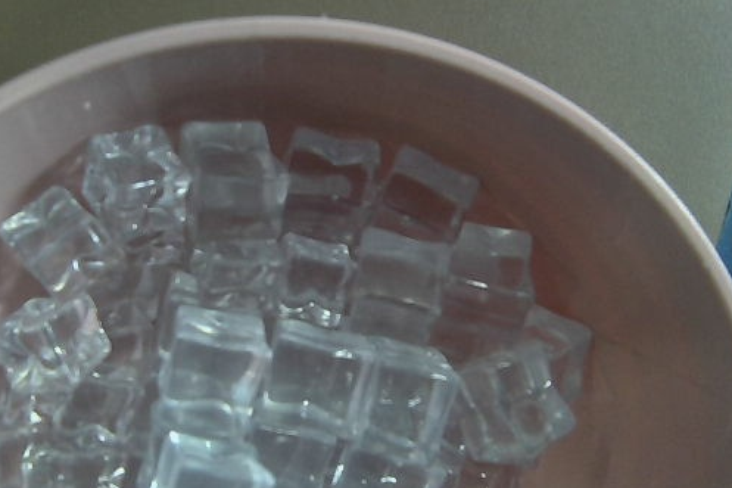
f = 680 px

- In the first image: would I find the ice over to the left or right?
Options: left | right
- left
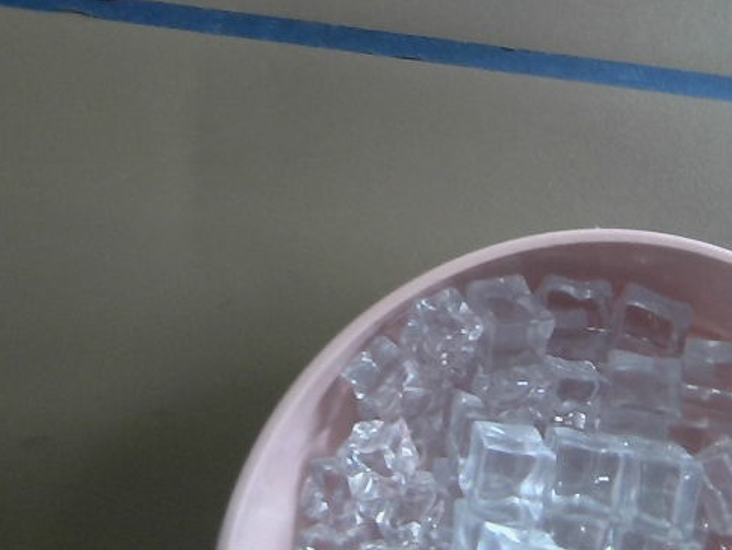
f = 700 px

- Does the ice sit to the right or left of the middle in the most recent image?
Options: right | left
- right
